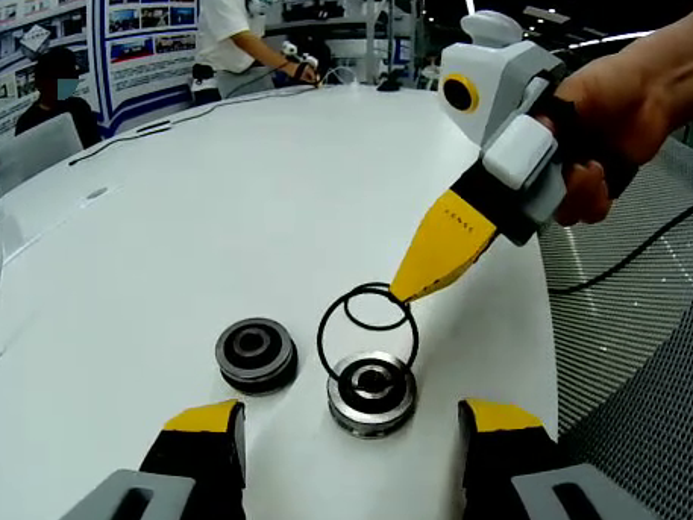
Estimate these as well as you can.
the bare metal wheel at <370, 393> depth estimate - 14 cm.
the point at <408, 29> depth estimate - 283 cm.
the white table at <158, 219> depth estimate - 32 cm.
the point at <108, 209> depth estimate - 35 cm.
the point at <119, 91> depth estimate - 168 cm.
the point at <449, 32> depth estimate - 422 cm.
